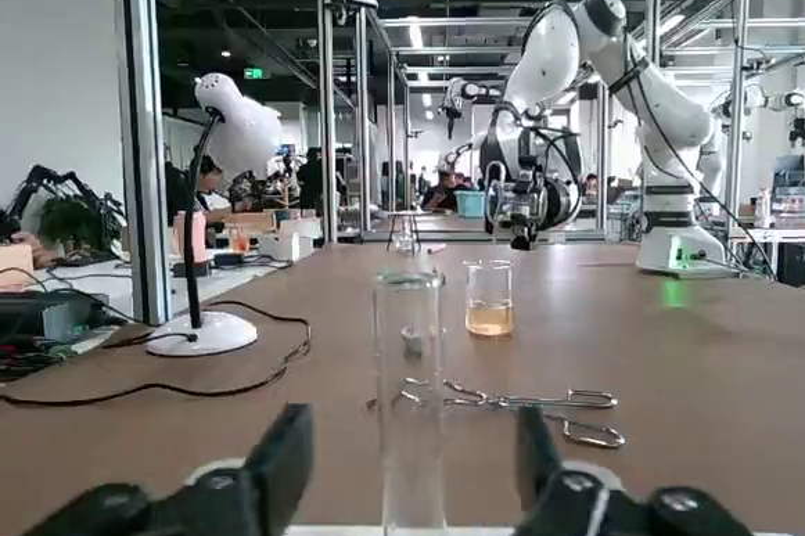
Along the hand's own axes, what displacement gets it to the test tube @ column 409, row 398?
2 mm left; 9 mm up; 2 mm back.
